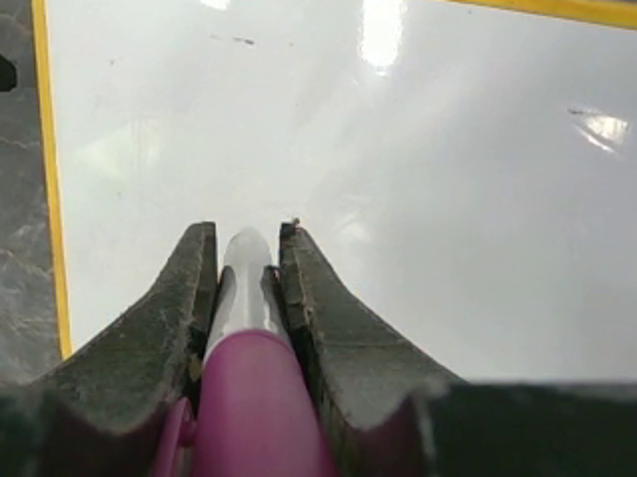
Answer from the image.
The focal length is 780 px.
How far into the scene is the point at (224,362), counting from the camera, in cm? 9.2 centimetres.
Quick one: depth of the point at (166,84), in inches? 10.2 inches.
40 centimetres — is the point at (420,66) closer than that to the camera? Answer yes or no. Yes.
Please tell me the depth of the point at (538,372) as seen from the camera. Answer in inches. 9.5 inches.
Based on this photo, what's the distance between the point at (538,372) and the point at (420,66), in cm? 9.7 centimetres.
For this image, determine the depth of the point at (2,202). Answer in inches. 17.0 inches.
